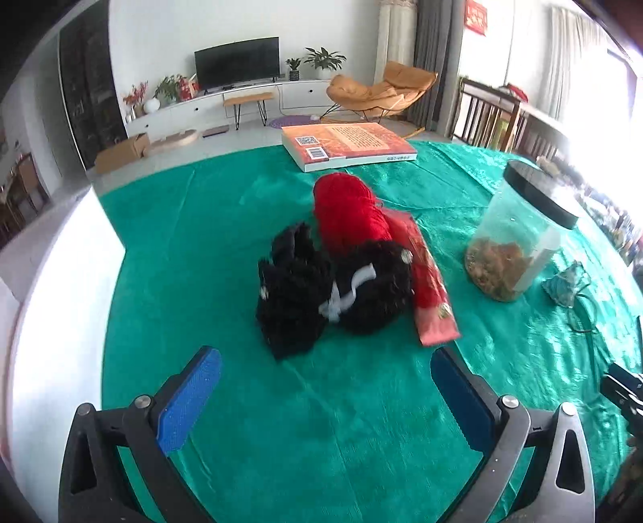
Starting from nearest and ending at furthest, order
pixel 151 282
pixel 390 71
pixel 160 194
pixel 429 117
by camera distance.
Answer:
pixel 151 282
pixel 160 194
pixel 390 71
pixel 429 117

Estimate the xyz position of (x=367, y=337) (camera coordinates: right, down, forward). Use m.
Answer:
(0.031, 0.046, 0.178)

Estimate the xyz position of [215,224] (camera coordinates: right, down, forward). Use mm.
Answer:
(-123, -57, 256)

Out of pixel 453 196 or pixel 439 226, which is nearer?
pixel 439 226

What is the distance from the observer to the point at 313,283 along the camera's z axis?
154 millimetres

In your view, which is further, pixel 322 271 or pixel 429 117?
pixel 429 117

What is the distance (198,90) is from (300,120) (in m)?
1.179

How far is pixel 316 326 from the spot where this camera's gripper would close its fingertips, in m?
0.035

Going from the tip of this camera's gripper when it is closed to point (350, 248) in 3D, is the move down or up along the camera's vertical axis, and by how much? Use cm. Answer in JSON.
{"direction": "up", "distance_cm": 5.5}

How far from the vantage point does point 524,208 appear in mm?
144

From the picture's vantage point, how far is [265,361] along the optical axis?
164mm

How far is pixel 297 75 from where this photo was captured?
1945 millimetres

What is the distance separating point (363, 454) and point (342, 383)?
52 mm

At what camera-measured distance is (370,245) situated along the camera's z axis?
15.1cm

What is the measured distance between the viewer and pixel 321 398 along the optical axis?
0.149 m

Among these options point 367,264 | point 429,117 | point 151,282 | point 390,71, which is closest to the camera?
point 367,264

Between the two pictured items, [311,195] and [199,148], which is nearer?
[311,195]

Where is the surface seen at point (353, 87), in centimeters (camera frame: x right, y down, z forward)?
(22.6, -153.4, 159.7)

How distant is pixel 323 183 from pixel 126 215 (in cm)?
30.0

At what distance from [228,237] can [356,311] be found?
0.526 feet

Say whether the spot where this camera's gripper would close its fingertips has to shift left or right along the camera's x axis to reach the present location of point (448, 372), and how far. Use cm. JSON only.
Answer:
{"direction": "right", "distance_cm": 5.1}

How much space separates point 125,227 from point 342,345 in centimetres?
32.3

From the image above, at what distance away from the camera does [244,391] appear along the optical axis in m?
0.150

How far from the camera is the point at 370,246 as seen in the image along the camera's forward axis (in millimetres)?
150

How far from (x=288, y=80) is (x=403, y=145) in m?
2.465

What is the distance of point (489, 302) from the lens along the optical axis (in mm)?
195

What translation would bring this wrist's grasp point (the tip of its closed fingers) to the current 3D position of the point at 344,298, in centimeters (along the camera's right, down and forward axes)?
(1.1, -2.1, 1.6)
